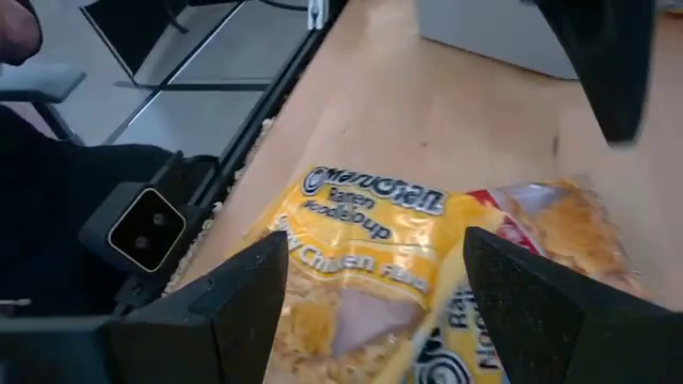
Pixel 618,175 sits 21 centimeters from the camera.
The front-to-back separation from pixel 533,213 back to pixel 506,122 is 9 centimeters.
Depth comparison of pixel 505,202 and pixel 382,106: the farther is pixel 382,106.
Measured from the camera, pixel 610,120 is 12 centimeters away.
